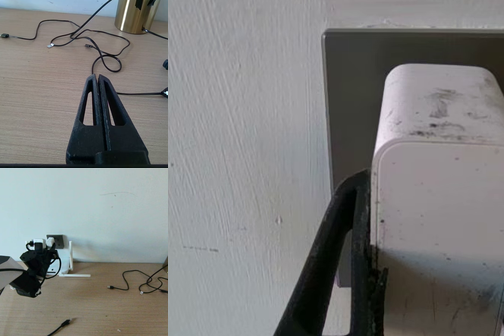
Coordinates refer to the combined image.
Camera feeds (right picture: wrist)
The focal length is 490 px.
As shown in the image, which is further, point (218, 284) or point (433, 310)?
point (218, 284)

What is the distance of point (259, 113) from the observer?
16.5cm

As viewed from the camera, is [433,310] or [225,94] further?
[225,94]

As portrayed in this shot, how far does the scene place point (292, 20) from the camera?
15.2cm

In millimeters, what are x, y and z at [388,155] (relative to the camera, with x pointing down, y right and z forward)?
(-2, 10, 92)

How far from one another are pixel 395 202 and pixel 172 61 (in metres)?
0.099

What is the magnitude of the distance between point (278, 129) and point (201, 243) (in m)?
0.057

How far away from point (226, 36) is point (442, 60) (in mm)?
65

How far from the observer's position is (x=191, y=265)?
19.4 cm

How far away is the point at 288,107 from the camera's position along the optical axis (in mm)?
164

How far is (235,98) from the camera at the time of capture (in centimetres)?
16.4

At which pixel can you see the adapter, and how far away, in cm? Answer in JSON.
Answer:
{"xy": [450, 234], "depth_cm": 9.6}

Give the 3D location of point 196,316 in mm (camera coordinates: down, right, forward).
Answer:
(61, -57, 205)

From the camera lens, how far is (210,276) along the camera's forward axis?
0.196m

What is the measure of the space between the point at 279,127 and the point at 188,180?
4.0 centimetres

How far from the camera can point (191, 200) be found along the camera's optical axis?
18.2 centimetres

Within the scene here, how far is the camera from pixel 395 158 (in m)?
0.092
